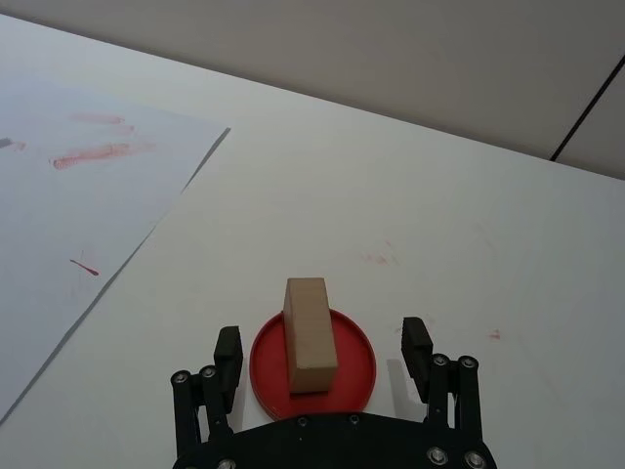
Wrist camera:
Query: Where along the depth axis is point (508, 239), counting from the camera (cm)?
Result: 28.5 cm
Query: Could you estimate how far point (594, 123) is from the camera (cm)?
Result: 33.3 cm
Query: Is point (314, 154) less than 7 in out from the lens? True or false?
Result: false
